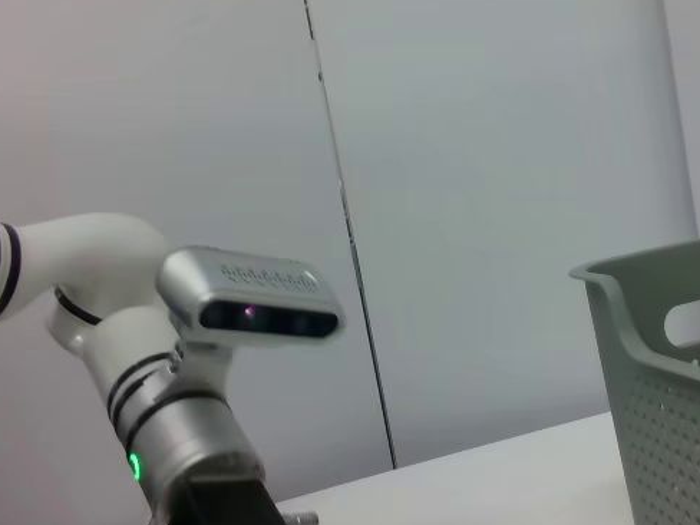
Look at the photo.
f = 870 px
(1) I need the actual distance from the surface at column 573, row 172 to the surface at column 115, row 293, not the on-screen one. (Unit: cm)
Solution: 51.9
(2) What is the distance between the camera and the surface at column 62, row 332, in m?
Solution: 0.541
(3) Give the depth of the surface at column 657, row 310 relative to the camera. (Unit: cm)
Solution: 52.8
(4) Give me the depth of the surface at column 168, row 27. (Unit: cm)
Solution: 81.3
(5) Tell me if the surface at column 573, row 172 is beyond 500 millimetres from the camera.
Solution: yes
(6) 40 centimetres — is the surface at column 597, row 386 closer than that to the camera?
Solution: no
